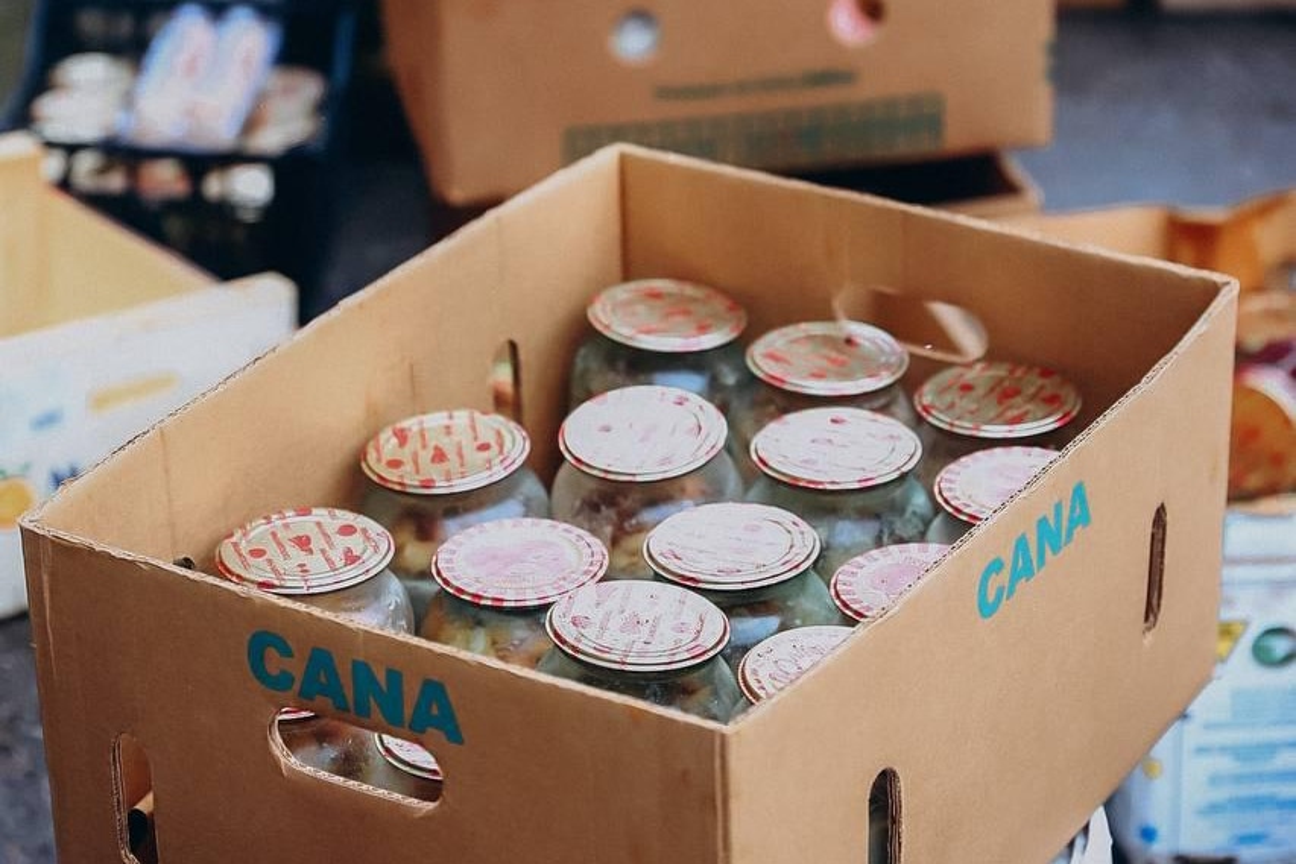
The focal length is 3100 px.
(1) Which is closer to the camera if you compare the surface at (330, 453) and the box side panel at (292, 817)?
Solution: The box side panel at (292, 817)
(2) From the camera, how far is the jar lid at (638, 626)? Answer in cm.
Solution: 155cm
(3) From this vantage point, how far off is the jar with pickled contents at (331, 586)? Answer in cm.
Solution: 163cm
